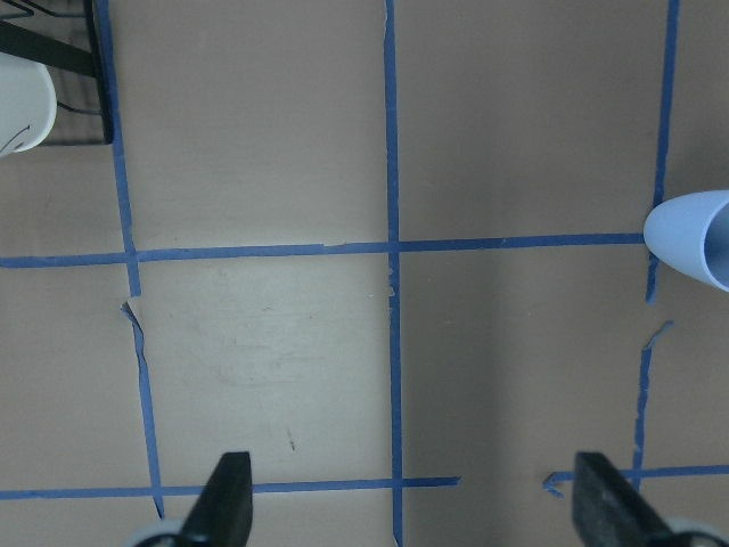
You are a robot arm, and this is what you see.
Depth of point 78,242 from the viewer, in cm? 48.0 cm
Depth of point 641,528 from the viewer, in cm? 11.0 cm
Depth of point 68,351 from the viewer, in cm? 49.9 cm
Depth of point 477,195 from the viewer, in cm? 47.5 cm
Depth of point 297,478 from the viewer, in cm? 52.7 cm
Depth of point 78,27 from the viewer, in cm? 43.7 cm
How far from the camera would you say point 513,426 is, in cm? 51.8 cm
